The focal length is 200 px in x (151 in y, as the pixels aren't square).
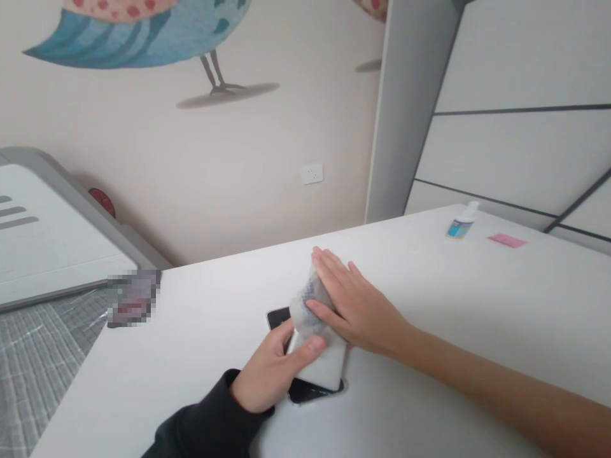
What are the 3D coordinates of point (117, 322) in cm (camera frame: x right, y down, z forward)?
(-37.0, 24.7, 33.4)

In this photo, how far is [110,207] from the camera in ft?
2.040

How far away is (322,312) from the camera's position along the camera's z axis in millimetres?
243

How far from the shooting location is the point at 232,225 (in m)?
0.994

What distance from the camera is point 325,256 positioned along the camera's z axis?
0.300 metres

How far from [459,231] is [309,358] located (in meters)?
0.430

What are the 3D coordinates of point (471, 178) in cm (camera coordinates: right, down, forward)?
(47.1, -19.7, 69.4)

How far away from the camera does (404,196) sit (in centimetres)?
86.4

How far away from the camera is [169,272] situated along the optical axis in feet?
1.497

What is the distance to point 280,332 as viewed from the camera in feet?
0.754

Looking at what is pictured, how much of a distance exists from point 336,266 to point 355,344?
119mm

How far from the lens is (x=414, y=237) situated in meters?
0.507

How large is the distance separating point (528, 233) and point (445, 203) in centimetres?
32.0

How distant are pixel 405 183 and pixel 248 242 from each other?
30.54 inches

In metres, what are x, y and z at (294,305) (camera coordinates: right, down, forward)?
(-0.015, 0.123, 0.244)

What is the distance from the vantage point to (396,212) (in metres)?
0.938
